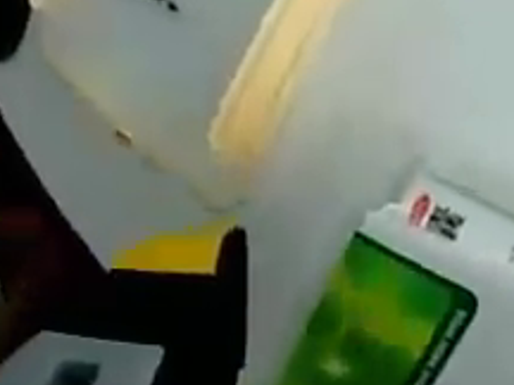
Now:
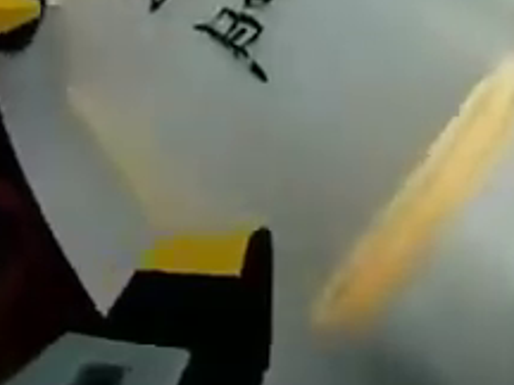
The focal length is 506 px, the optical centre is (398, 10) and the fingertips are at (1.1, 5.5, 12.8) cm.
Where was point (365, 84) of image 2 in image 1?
out of view
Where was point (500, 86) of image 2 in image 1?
out of view
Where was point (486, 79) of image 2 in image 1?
out of view
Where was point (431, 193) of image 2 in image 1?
[272, 48]
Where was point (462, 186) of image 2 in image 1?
[298, 44]
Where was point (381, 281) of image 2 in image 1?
[252, 121]
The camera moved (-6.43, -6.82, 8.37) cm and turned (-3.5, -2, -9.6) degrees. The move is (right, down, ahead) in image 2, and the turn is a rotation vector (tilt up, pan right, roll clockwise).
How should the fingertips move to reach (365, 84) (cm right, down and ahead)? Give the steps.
Match in image 1: out of view, so can't triangulate
Depth by eye ≈ 19.2 cm
Right of the camera = (x − centre x) × depth ÷ focal length = (365 − 398) × 19.2 ÷ 506 = -1.3 cm
Down from the camera = (y − centre y) × depth ÷ focal length = (84 − 10) × 19.2 ÷ 506 = 2.8 cm
Offset = (right, down, depth) − fingertips = (-1.3, 2.8, 19.2) − (1.1, 5.5, 12.8) = (-2.4, -2.7, 6.4) cm
Between the fingers? no
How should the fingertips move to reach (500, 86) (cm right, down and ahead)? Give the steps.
Match in image 1: out of view, so can't triangulate
Depth by eye ≈ 17.0 cm
Right of the camera = (x − centre x) × depth ÷ focal length = (500 − 398) × 17.0 ÷ 506 = 3.4 cm
Down from the camera = (y − centre y) × depth ÷ focal length = (86 − 10) × 17.0 ÷ 506 = 2.6 cm
Offset = (right, down, depth) − fingertips = (3.4, 2.6, 17.0) − (1.1, 5.5, 12.8) = (2.3, -2.9, 4.2) cm
Between the fingers? no
